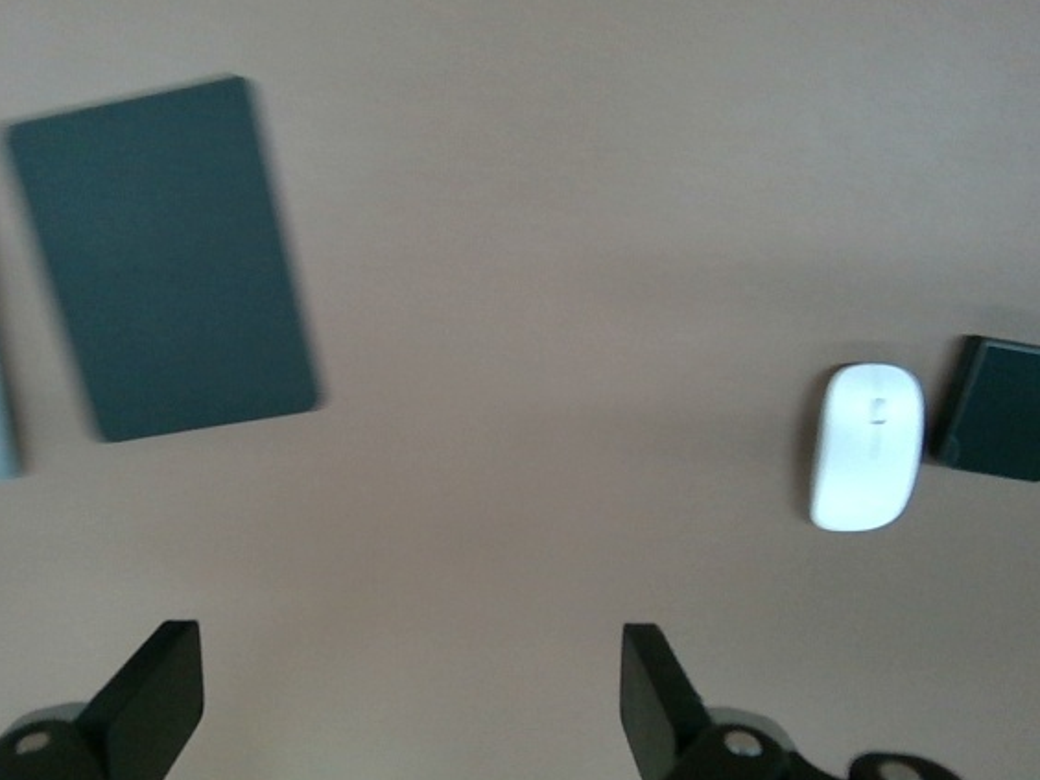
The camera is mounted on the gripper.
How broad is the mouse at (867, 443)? about 6.4 centimetres
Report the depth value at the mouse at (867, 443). about 44.3 centimetres
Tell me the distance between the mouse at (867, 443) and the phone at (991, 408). about 8.2 centimetres
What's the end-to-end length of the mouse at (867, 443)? about 11.2 centimetres
